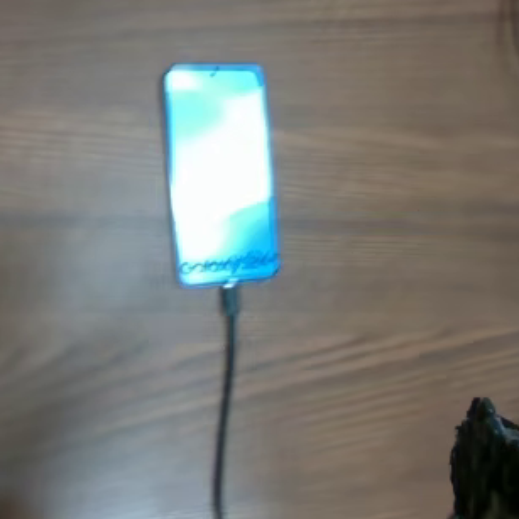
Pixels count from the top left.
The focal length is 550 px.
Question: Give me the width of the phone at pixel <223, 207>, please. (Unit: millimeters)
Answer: The phone at pixel <223, 207> has a width of 77 millimeters.

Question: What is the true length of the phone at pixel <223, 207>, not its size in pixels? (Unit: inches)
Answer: The estimated length of the phone at pixel <223, 207> is 6.3 inches.

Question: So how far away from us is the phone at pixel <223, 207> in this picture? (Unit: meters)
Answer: The distance between the lens and the phone at pixel <223, 207> is 0.399 meters.

